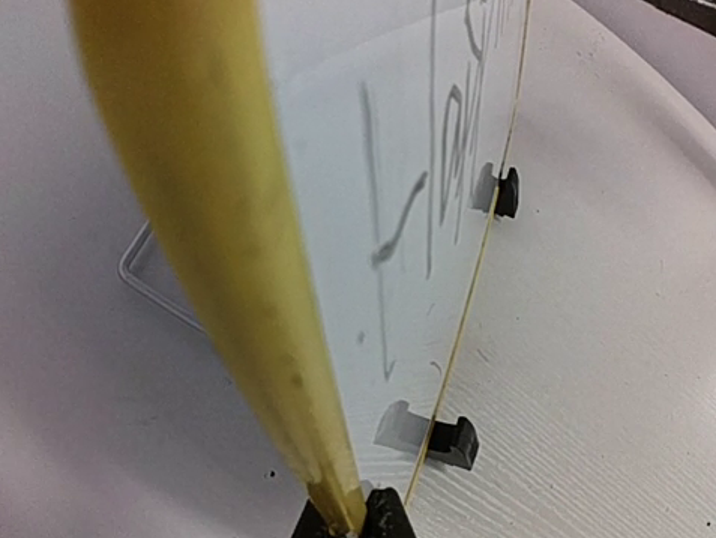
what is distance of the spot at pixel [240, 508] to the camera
~7.1 inches
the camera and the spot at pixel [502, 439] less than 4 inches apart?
no
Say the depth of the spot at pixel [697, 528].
~9.6 inches
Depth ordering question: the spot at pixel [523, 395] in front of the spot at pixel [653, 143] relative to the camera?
yes
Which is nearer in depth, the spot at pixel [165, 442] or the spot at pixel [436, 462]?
the spot at pixel [165, 442]
